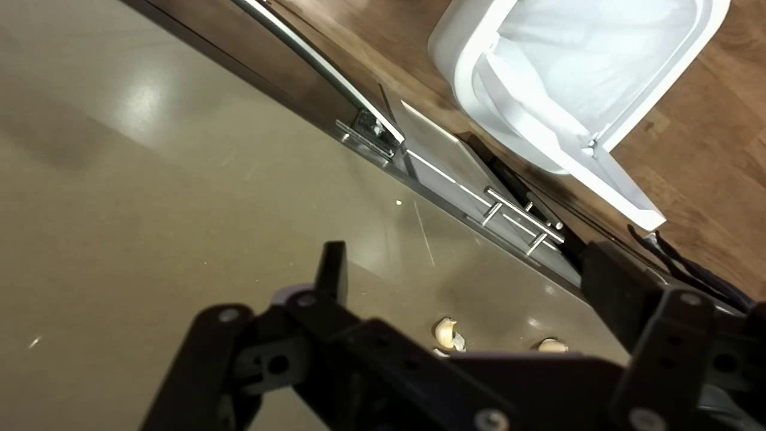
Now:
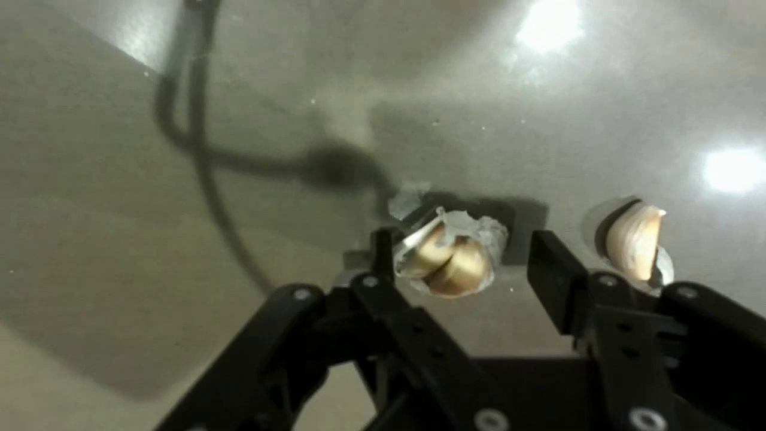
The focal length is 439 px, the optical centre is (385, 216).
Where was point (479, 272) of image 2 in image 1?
hidden
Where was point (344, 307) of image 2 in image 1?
on the gripper
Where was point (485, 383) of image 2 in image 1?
on the gripper
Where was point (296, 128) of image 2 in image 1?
hidden
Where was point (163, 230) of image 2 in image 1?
hidden
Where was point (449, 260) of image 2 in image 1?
hidden
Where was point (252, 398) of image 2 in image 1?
on the gripper
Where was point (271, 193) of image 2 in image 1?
hidden
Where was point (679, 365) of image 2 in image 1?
on the gripper
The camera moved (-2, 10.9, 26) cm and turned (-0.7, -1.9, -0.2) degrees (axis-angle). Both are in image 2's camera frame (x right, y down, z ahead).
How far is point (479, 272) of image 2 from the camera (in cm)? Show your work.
Same point in image 1: hidden, so can't triangulate
Depth ≈ 16.9 cm
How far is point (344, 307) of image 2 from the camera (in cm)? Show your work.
Same point in image 1: it moves with the camera, so can't triangulate
Depth ≈ 12.1 cm
